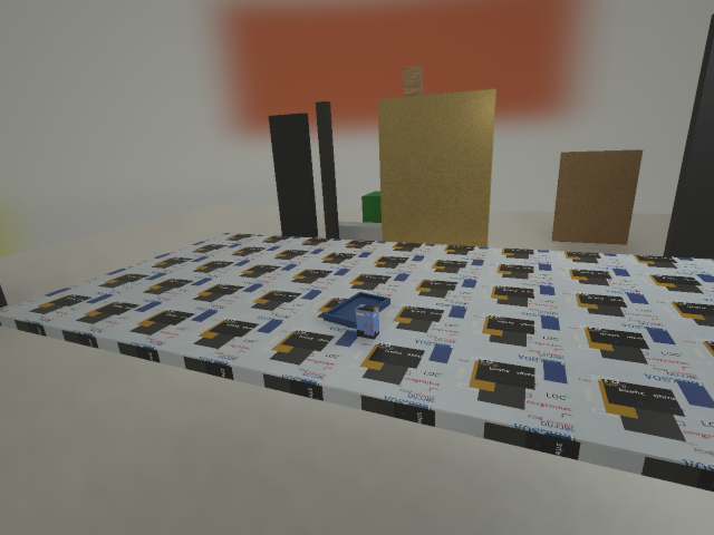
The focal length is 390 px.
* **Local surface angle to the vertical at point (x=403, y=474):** 90 deg
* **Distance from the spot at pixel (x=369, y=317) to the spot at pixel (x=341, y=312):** 12.6 cm
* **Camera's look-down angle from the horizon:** 18 deg
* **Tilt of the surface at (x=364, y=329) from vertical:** 0 deg
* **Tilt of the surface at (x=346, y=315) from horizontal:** 6 deg
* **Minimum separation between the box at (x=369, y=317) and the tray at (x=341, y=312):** 1.5 cm
